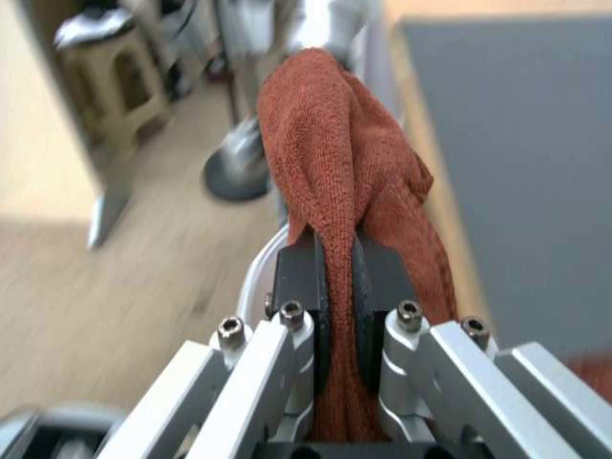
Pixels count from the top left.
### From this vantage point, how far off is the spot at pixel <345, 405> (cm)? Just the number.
10.2

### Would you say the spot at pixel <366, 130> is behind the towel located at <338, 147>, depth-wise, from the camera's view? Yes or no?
yes

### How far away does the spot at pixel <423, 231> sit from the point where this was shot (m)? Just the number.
0.135

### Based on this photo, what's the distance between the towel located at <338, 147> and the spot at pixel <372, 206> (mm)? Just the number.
25

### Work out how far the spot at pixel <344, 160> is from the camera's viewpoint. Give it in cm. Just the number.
12.4

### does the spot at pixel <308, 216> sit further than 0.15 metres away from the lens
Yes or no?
no

